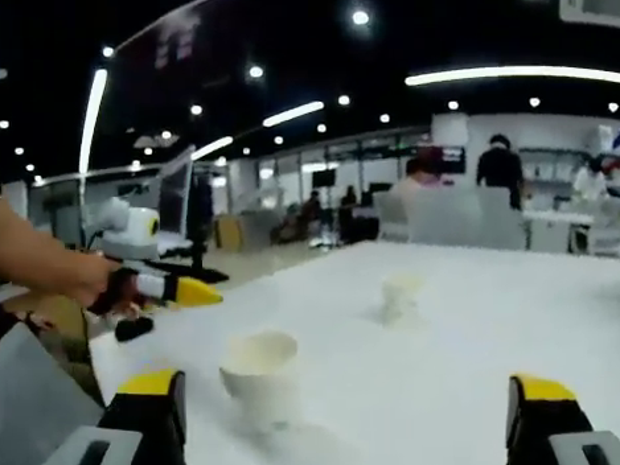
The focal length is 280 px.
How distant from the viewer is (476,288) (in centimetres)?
57.6

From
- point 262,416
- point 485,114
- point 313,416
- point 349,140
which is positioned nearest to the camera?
point 262,416

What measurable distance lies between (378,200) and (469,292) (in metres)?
2.125

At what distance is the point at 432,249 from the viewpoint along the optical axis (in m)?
1.057

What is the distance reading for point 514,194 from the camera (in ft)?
6.244

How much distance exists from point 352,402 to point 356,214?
4687 millimetres

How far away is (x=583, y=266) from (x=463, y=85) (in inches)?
171.58

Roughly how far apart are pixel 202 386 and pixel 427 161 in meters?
2.911

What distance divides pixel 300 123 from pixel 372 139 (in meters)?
1.488

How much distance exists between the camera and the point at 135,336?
47.3 cm

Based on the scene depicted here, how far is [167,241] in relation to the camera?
0.741 m

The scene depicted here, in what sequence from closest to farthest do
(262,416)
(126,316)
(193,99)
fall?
(262,416) < (126,316) < (193,99)

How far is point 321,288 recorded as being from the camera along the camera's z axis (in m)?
0.712

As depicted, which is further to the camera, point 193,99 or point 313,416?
point 193,99

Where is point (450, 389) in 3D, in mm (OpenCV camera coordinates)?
(164, 187, 267)

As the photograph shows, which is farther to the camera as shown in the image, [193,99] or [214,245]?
[214,245]

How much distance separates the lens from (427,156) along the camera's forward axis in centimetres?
277.3

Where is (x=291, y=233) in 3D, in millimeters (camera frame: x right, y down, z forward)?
(-378, 12, 5749)

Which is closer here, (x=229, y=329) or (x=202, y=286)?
(x=202, y=286)

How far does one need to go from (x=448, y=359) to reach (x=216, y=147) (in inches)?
241.52

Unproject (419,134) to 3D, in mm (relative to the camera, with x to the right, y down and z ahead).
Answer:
(2123, -2004, 5047)

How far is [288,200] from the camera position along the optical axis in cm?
572.2

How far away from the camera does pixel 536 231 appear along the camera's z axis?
6.736ft
